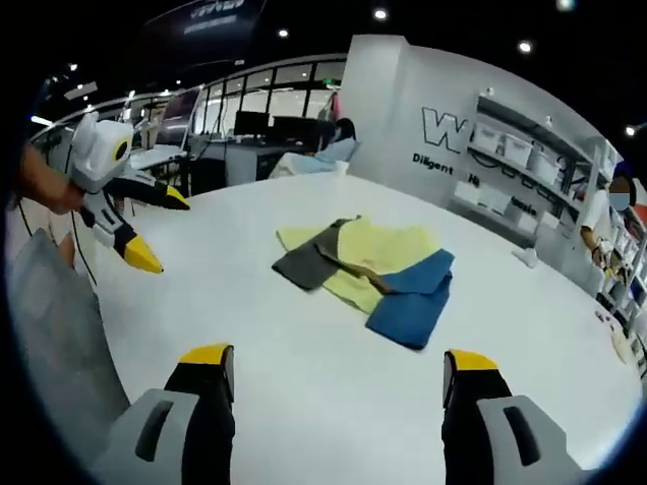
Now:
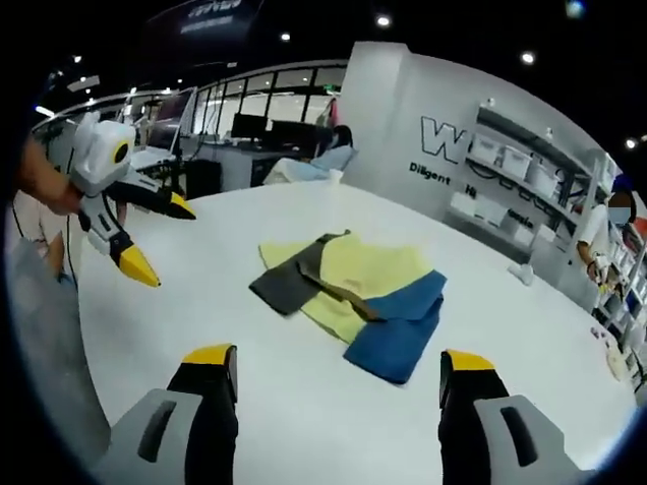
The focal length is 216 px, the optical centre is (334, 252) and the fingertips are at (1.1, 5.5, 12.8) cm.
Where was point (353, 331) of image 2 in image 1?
[372, 303]
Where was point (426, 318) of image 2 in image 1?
[437, 293]
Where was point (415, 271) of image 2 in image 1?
[424, 250]
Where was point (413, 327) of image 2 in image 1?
[426, 300]
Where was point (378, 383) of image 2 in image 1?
[397, 349]
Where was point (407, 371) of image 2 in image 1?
[423, 339]
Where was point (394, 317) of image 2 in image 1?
[408, 291]
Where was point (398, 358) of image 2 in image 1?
[414, 327]
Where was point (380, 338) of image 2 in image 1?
[397, 309]
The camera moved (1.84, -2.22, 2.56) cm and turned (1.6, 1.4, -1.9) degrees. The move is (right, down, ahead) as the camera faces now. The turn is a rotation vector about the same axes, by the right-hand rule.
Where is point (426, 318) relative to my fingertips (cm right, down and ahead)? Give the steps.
Match in image 1: (437, 293)
Lens distortion: too large to triangulate
Depth by eye ≈ 32.3 cm
Right of the camera ≈ 15.4 cm
Down from the camera ≈ 11.1 cm
Offset = (right, down, depth) - fingertips = (15.4, 11.1, 32.3) - (1.1, 5.5, 12.8) = (14.3, 5.6, 19.5) cm
Between the fingers? no
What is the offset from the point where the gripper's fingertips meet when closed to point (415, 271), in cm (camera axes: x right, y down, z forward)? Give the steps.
Match in image 1: (424, 250)
Lens distortion: too large to triangulate
Depth by eye ≈ 35.9 cm
Right of the camera ≈ 14.3 cm
Down from the camera ≈ 3.5 cm
Offset = (right, down, depth) - fingertips = (14.3, 3.5, 35.9) - (1.1, 5.5, 12.8) = (13.2, -2.0, 23.1) cm
Between the fingers? no
